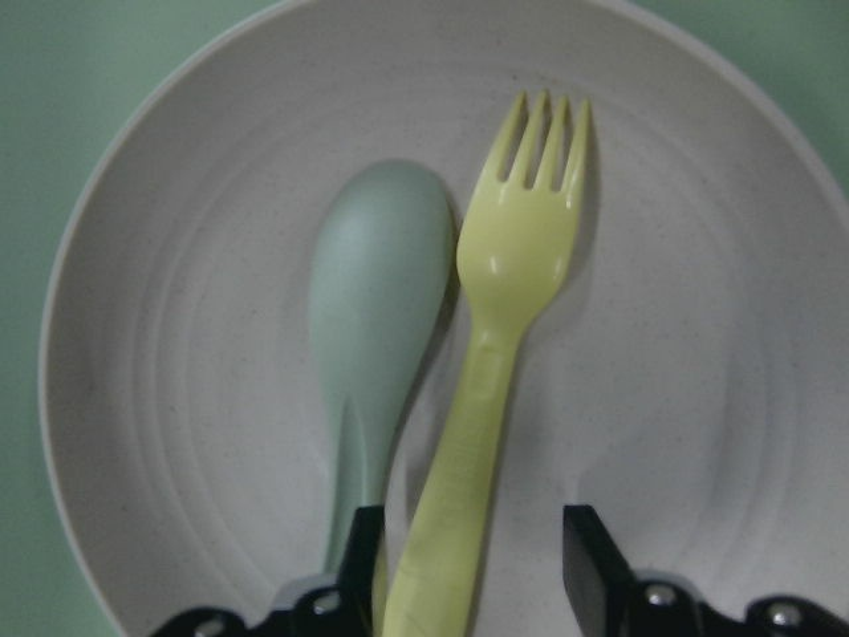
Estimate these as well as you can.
Operator: is the round off-white plate at x=679, y=404 left of the gripper? True or false?
Robot: False.
Operator: Relative to the slim pale-yellow plastic fork at x=520, y=226, how far left/right, up/down and forward/back is the round off-white plate at x=679, y=404, using the camera's directions? Use cm. Use signs: + is right and down and forward.
Robot: [4.0, 4.3, 0.4]
